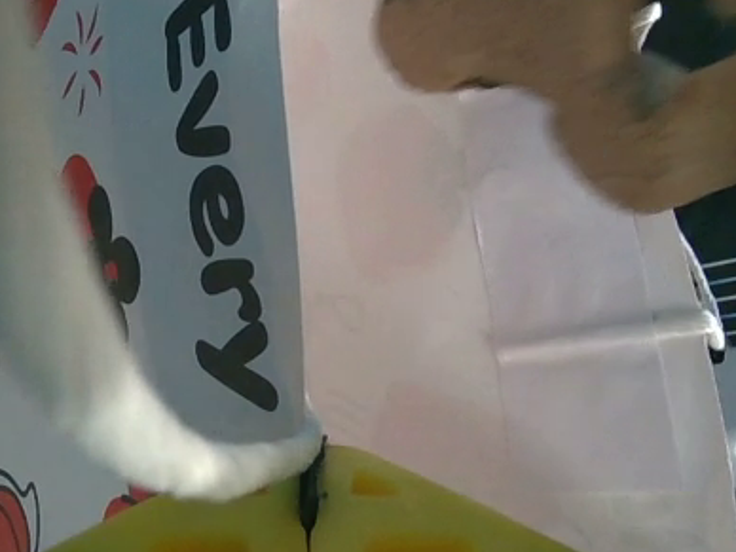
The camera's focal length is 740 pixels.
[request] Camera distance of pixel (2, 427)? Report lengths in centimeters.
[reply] 15.6 centimeters
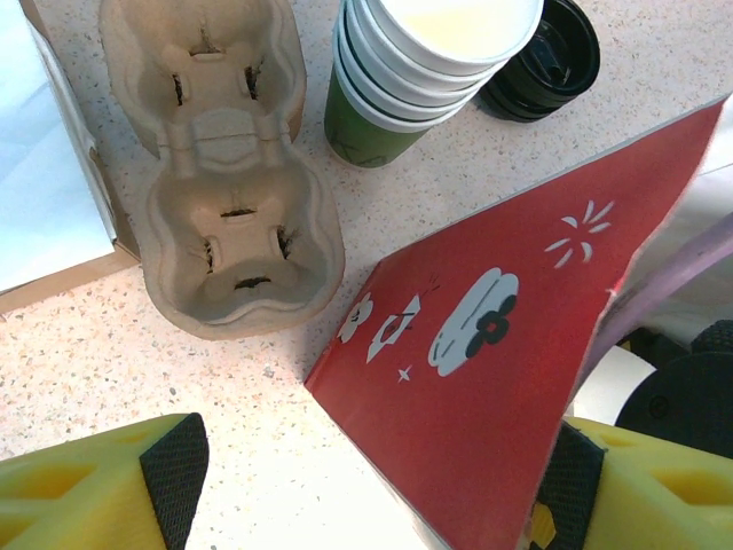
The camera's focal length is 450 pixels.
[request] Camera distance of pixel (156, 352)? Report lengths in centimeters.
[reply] 29.8 centimeters
